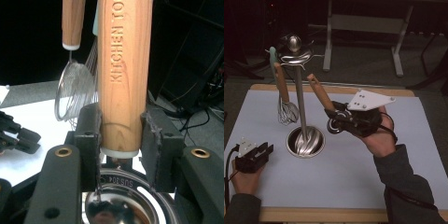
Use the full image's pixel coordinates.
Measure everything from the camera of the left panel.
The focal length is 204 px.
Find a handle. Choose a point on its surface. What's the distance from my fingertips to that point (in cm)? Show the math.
Where the fingertips would meet: at (115, 123), depth ≈ 11.2 cm
Handle: at (124, 70), depth ≈ 9.0 cm
Ahead = object depth - fingertip depth = 9.0 - 11.2 = -2.2 cm
Right of the fingertips ≈ 0.2 cm
Down from the fingertips ≈ -2.5 cm
Distance = sqrt(ahead^2 + right^2 + down^2) = sqrt((-2.2)^2 + 0.2^2 + (-2.5)^2) = 3.3 cm
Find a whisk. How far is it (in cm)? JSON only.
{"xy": [77, 91], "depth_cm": 20.4}
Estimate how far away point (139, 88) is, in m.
0.09
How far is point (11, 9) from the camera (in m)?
1.13
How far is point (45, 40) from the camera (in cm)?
137.1
